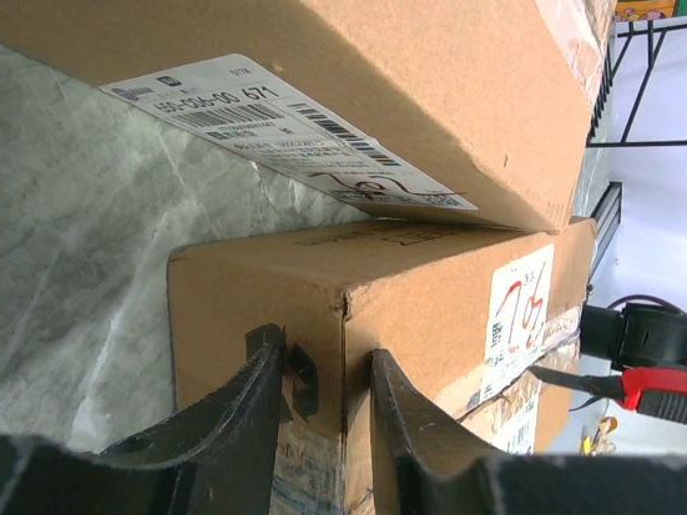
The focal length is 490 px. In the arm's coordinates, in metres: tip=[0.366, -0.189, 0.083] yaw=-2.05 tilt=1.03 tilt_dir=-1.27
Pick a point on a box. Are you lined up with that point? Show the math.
Box: pixel (446, 115)
Going straight down, the gripper lands at: (324, 357)
Gap right in the picture ≈ 0.017 m
Gap up in the picture ≈ 0.070 m
Picture right, in the arm's axes = (cos(yaw), sin(yaw)) = (cos(-2.05), sin(-2.05)) = (-0.461, -0.887)
Picture up, in the arm's axes = (-sin(yaw), cos(yaw)) = (0.887, -0.461)
Move = gap right * picture right + gap up * picture up = 0.017 * (-0.461, -0.887) + 0.070 * (0.887, -0.461) = (0.054, -0.047) m
Goal = tip + move = (0.366, -0.189) + (0.054, -0.047) = (0.420, -0.236) m
Length of the move = sqrt(0.054^2 + (-0.047)^2) = 0.072 m
Lined up (within 0.02 m)? 0.072 >= 0.02, so no
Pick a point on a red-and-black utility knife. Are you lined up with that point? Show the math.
Red-and-black utility knife: pixel (673, 395)
Going straight down, the gripper lands at: (324, 357)
Gap right in the picture ≈ 0.163 m
Gap up in the picture ≈ -0.044 m
Picture right, in the arm's axes = (cos(yaw), sin(yaw)) = (cos(-2.05), sin(-2.05)) = (-0.461, -0.887)
Picture up, in the arm's axes = (-sin(yaw), cos(yaw)) = (0.887, -0.461)
Move = gap right * picture right + gap up * picture up = 0.163 * (-0.461, -0.887) + (-0.044) * (0.887, -0.461) = (-0.114, -0.124) m
Goal = tip + move = (0.366, -0.189) + (-0.114, -0.124) = (0.252, -0.313) m
Length of the move = sqrt((-0.114)^2 + (-0.124)^2) = 0.168 m
Lined up (within 0.02 m)? 0.168 >= 0.02, so no
